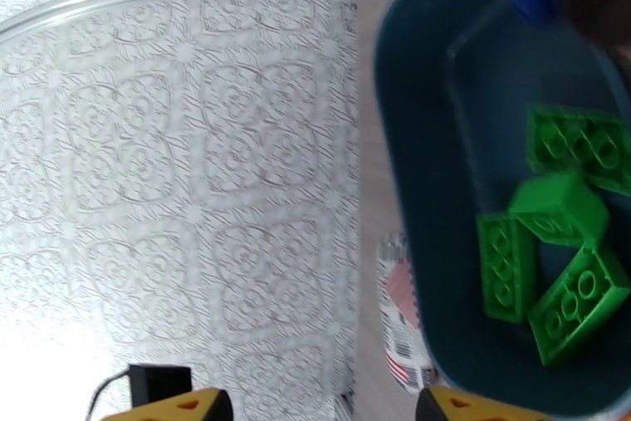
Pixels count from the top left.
- Which way should the wrist camera pan, right or left, to bring the green brick near (594, 286) to the middle of the image?
(A) left
(B) right
- B
- Turn this photo upside down. Is the gripper then to the left or right of the green brick near (594, 286)?
(A) left
(B) right
- B
